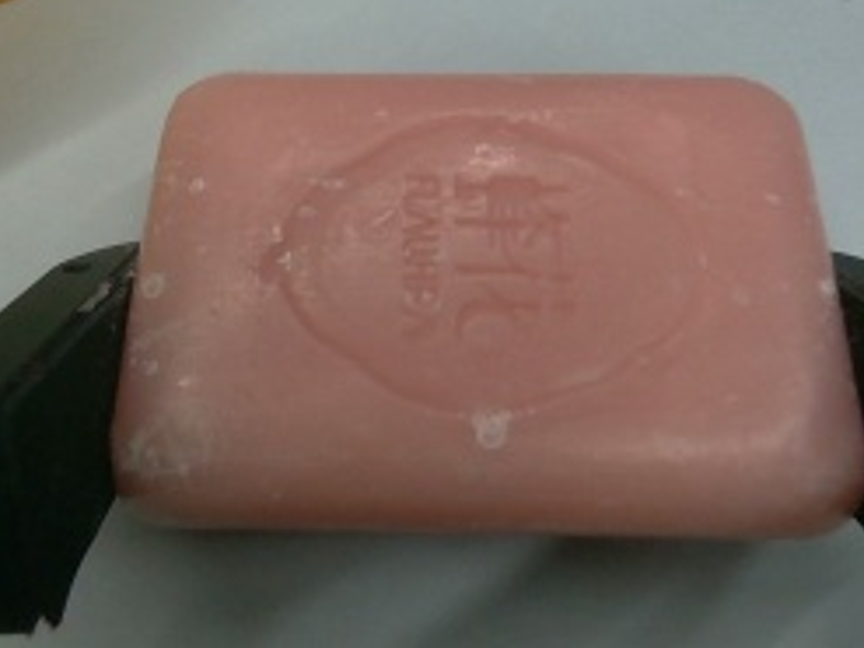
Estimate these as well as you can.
Please work out how wide the pink soap bar is. In m, please. Reply in plain English. Answer: Width-wise, the pink soap bar comes in at 0.045 metres.
